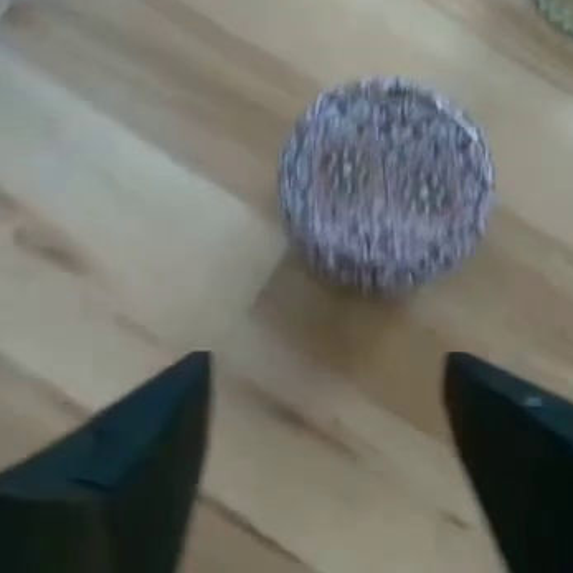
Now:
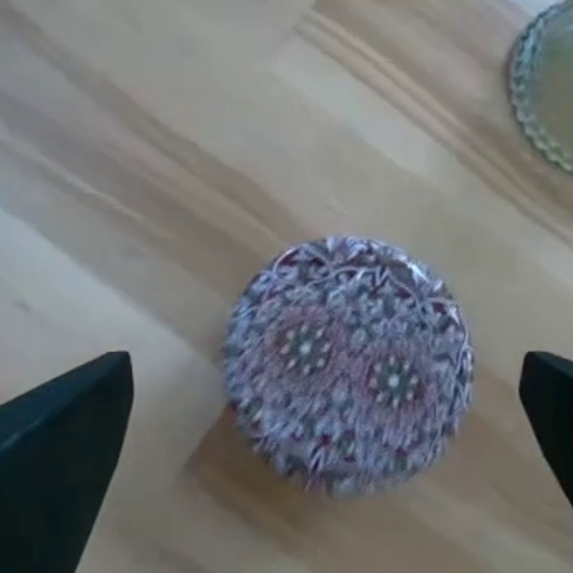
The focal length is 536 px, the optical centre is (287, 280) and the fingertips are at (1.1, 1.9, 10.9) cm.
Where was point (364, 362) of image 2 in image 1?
[398, 178]
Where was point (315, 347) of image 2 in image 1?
[356, 167]
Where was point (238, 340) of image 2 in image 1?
[290, 163]
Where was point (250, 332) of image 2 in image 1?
[299, 157]
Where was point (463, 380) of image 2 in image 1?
[485, 188]
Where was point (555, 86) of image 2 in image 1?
out of view
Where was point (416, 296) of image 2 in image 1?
[440, 120]
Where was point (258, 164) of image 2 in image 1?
[301, 53]
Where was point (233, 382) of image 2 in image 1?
[288, 195]
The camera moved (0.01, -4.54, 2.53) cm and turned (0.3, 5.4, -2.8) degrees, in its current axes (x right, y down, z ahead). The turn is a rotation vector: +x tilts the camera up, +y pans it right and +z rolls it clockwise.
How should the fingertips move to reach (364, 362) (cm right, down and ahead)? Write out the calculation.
In image 1: (398, 178)
Lens distortion: small
With the camera's turn undone = (398, 178) rotated by (-0.3, -5.4, 2.8) degrees = (351, 187)
Parallax in y = 187 - 362 = -175 px
Pixels from centre = 187 - 280 = -93 px
Depth = (focal length * move down - pixels from centre * move ahead) / parallax = (536 * (-4.54) - (-93) * 2.53) / (-175) = (-2433.44 - (-235.29)) / (-175) = -2198.15 / (-175) = 12.6 cm
Right of the camera = (x - centre x) * depth / focal length = (364 - 287) * 12.6 / 536 = 1.8 cm
Down from the camera = (y - centre y) * depth / focal length = (362 - 280) * 12.6 / 536 = 1.9 cm
From the fingertips = (right, down, depth) - fingertips = (1.8, 1.9, 12.6) - (1.1, 1.9, 10.9) = (0.7, 0.0, 1.7) cm
Between the fingers? no
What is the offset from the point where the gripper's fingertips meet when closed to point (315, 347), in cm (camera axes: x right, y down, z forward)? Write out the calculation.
In image 1: (356, 167)
Lens distortion: small
With the camera's turn undone = (356, 167) rotated by (-0.3, -5.4, 2.8) degrees = (310, 173)
Parallax in y = 173 - 347 = -174 px
Pixels from centre = 173 - 280 = -107 px
Depth = (focal length * move down - pixels from centre * move ahead) / parallax = (536 * (-4.54) - (-107) * 2.53) / (-174) = (-2433.44 - (-270.71)) / (-174) = -2162.73 / (-174) = 12.4 cm
Right of the camera = (x - centre x) * depth / focal length = (315 - 287) * 12.4 / 536 = 0.6 cm
Down from the camera = (y - centre y) * depth / focal length = (347 - 280) * 12.4 / 536 = 1.6 cm
From the fingertips = (right, down, depth) - fingertips = (0.6, 1.6, 12.4) - (1.1, 1.9, 10.9) = (-0.5, -0.3, 1.5) cm
Between the fingers? maybe
